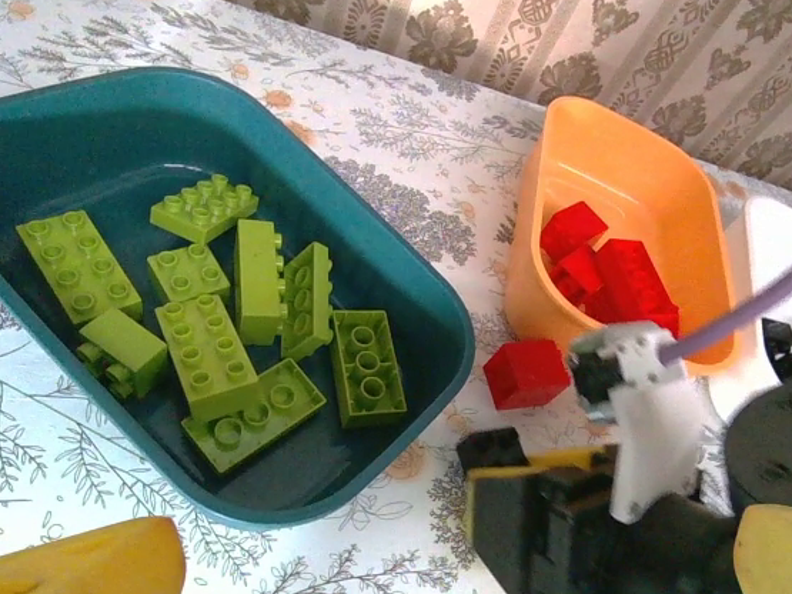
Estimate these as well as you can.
Input: Distance of the loose red brick at (525, 374) from the gripper fingertips in centimetres?
Output: 24.5 cm
Input: Camera view: the dark teal tub at (129, 129) left or right of the gripper?
Output: left
Input: Moving forward 50 cm along where it's aimed, does the hand stay short of the dark teal tub at (129, 129)?
Output: no
Input: In the end effector frame, what up/down move lines me up with the dark teal tub at (129, 129) in centimetres?
Output: up 4.2 cm
